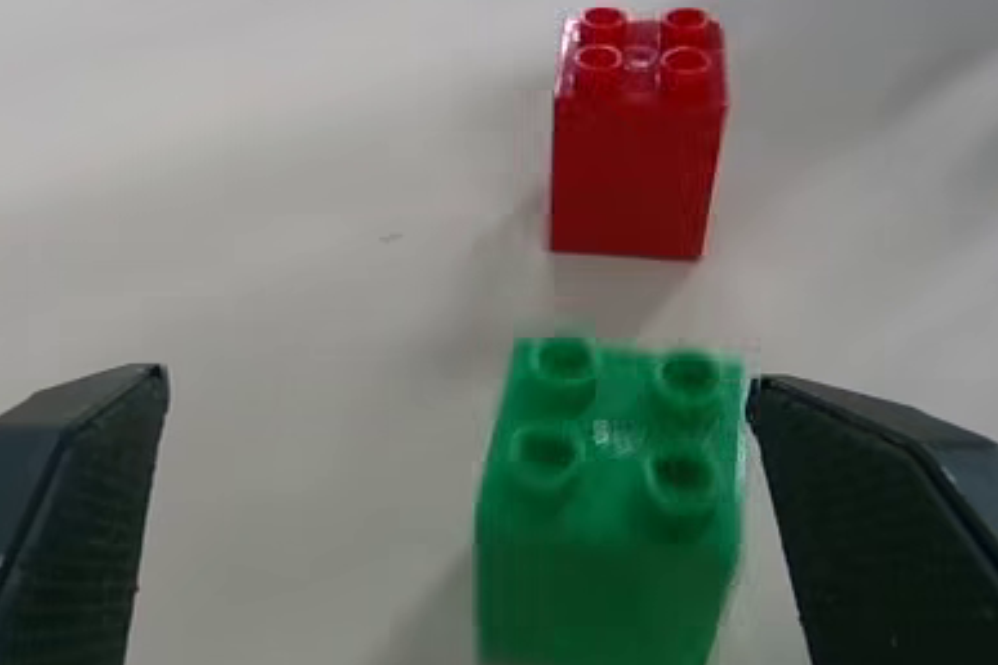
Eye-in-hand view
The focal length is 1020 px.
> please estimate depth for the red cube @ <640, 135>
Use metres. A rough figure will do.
Roughly 0.19 m.
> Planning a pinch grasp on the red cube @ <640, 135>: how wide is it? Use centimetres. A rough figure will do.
Roughly 3 cm.
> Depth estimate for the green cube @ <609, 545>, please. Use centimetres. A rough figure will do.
Roughly 12 cm.
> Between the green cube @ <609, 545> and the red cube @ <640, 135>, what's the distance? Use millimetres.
Roughly 95 mm.
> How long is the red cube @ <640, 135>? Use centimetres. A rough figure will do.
Roughly 5 cm.
